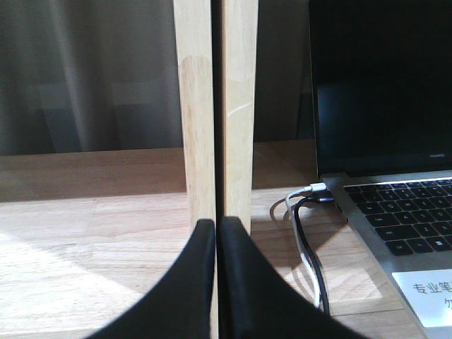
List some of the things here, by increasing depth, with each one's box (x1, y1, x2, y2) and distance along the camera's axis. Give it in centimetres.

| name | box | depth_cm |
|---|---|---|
| white cable | [285, 183, 326, 308] | 40.3 |
| silver laptop | [309, 0, 452, 339] | 42.3 |
| dark gray curtain | [0, 0, 182, 155] | 56.1 |

